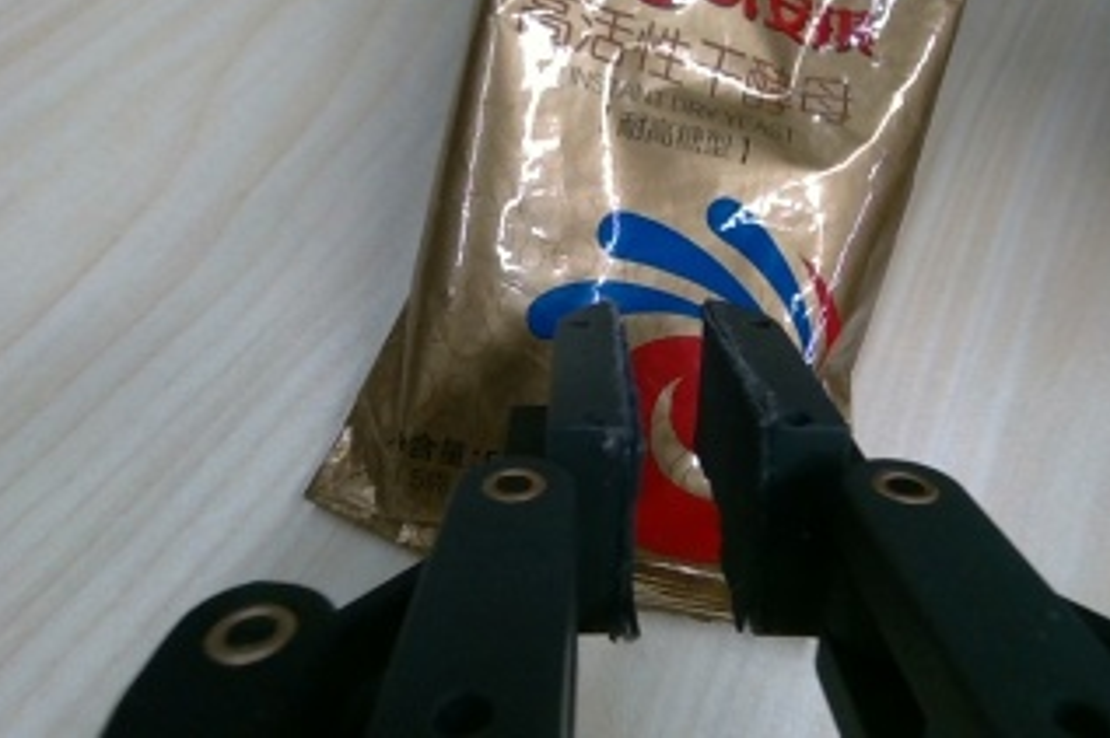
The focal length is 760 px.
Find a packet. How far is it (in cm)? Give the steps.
Position in the image: (695, 127)
Opposite edges: (448, 142), (880, 286)
Size in the image = sqrt((880 - 448)^2 + (286 - 142)^2) = 455 px
Real size ≈ 7.5 cm
Distance from the camera = focal length * real size / size in the image = 760 * 7.5 / 455 = 12.5 cm
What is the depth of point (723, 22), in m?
0.128
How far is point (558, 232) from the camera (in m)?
0.109
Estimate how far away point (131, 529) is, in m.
0.125
